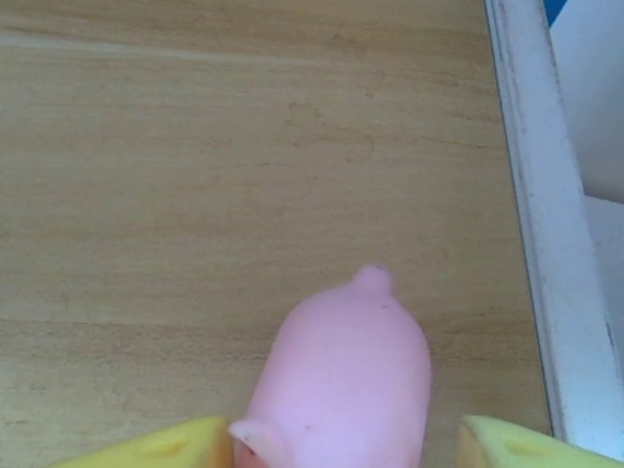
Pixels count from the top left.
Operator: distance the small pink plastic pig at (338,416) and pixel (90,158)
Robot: 0.082 m.
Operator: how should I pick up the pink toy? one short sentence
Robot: Close gently on both sides of its rounded body, since it may be soft.
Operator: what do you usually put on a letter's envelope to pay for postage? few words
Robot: A stamp
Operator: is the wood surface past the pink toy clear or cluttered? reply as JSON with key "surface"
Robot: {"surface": "clear"}
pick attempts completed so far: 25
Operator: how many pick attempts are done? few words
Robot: 25 pick attempts
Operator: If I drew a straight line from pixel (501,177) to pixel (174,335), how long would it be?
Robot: 0.083 m.
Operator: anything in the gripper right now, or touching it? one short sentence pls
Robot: A pink toy sits between the yellow fingers, but it isn't clear that they're gripping it.
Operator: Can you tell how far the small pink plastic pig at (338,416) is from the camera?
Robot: 0.088 m.
